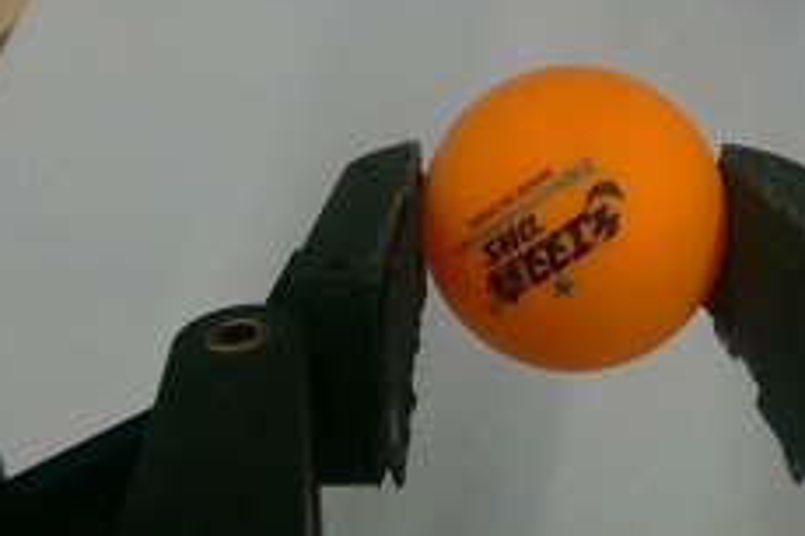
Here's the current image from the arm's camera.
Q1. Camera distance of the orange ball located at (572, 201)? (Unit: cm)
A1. The depth is 7.7 cm.

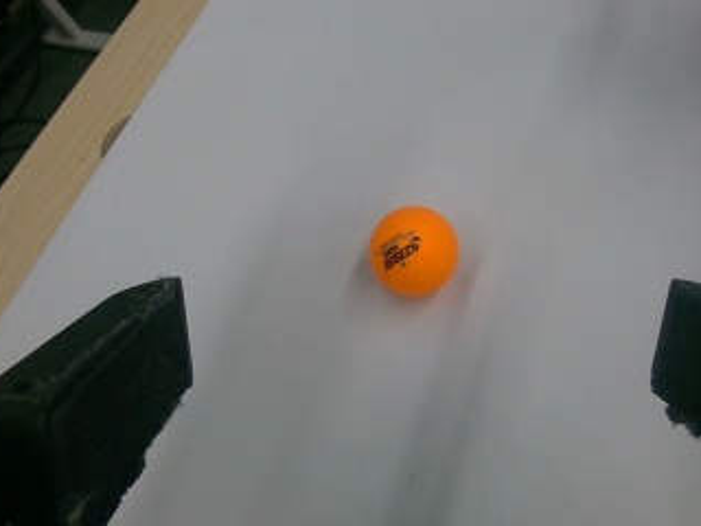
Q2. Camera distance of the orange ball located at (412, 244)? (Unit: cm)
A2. The depth is 19.8 cm.

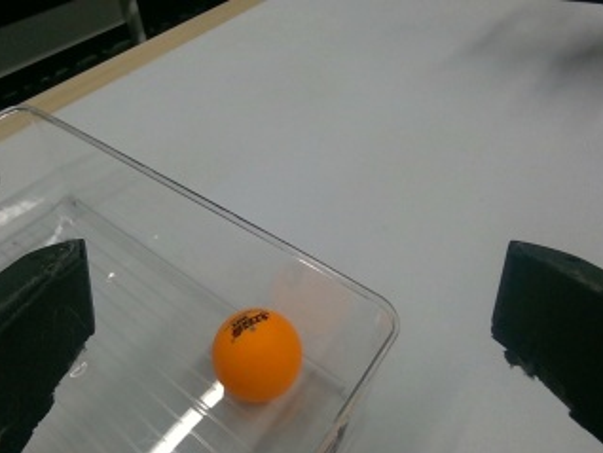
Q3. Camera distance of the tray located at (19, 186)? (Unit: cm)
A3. The depth is 31.3 cm.

